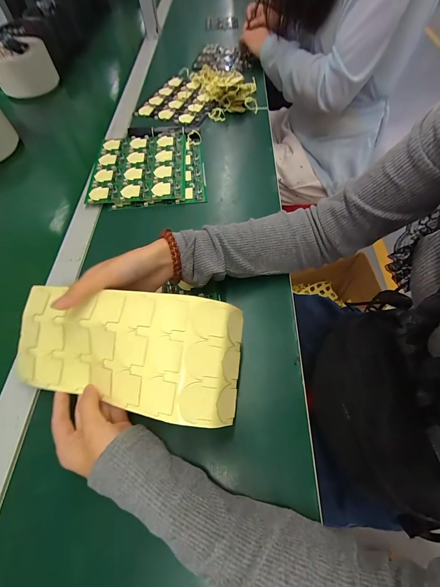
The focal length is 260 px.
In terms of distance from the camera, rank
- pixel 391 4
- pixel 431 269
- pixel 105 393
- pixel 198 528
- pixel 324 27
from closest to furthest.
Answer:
pixel 198 528
pixel 431 269
pixel 105 393
pixel 391 4
pixel 324 27

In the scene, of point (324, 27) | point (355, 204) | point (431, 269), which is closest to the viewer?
point (431, 269)

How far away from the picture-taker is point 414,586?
154 millimetres

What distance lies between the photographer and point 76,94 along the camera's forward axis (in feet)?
2.725

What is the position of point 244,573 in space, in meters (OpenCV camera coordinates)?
(0.016, 0.188, 0.156)

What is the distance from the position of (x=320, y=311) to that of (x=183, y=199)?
328mm

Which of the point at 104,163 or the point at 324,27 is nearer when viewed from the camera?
the point at 104,163

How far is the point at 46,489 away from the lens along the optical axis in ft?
0.872

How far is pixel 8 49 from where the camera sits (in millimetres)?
681

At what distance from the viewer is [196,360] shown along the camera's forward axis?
220 millimetres

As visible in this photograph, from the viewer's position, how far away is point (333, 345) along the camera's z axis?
40.9 cm

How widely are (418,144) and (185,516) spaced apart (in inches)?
13.67

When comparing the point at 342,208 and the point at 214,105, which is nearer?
the point at 342,208

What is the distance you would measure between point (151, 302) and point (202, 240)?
10.3 cm

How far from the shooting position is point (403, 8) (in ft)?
1.602

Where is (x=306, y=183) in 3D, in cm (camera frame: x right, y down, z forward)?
(23.7, -29.7, 73.4)

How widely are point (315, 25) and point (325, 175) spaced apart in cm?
30.1

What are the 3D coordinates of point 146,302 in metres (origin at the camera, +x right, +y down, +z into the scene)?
(-0.068, 0.010, 0.239)

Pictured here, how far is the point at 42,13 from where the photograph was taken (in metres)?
0.888

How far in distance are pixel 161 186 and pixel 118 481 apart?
418 mm

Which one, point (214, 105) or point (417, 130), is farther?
point (214, 105)

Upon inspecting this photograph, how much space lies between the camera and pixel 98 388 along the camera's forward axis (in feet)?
0.800

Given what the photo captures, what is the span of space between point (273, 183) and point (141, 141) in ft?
0.893
